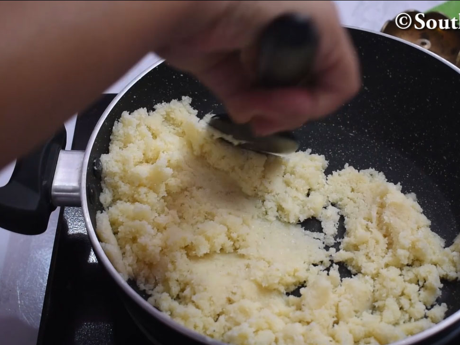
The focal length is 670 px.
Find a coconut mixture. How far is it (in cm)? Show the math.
Location: (260, 245)
Opposite edges: (102, 182), (446, 308)
Apparent size = sqrt((446 - 102)^2 + (308 - 182)^2) = 366 px
Real size: about 20.6 cm
Distance from the camera = focal length * real size / apparent size = 670 * 20.6 / 366 = 37.7 cm
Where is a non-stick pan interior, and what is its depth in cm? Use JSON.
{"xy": [398, 144], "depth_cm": 44.9}
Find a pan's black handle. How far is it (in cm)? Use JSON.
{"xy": [23, 191], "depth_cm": 34.2}
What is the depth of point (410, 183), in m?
0.434
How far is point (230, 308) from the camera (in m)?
0.346
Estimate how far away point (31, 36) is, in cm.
24.8
